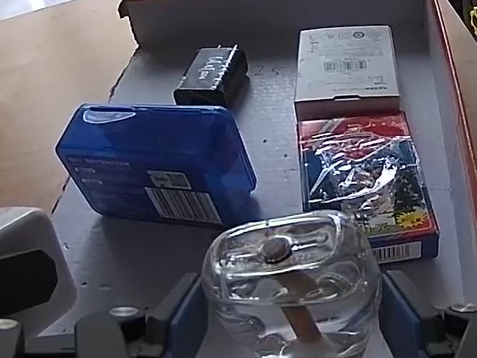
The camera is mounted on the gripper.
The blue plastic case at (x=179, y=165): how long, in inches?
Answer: approximately 3.8 in
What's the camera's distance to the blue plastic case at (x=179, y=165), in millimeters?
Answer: approximately 248 mm
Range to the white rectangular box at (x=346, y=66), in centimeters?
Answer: approximately 32.4 cm
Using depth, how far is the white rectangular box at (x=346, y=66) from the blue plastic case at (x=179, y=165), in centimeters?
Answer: approximately 12.5 cm
